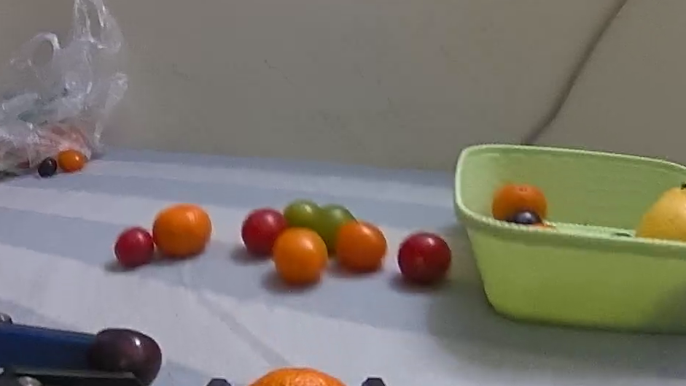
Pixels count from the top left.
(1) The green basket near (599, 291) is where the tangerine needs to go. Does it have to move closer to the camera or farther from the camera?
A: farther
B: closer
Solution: B: closer
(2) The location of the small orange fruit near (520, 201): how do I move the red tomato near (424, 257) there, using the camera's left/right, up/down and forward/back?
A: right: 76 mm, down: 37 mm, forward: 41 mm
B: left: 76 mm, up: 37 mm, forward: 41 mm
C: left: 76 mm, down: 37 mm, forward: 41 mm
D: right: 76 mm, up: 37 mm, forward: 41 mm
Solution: D: right: 76 mm, up: 37 mm, forward: 41 mm
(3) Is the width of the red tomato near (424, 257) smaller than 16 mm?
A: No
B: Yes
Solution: A: No
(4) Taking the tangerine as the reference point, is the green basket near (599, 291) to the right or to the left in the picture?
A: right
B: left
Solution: A: right
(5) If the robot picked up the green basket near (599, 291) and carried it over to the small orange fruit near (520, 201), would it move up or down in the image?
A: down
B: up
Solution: B: up
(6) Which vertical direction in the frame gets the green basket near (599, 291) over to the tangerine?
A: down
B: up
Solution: B: up
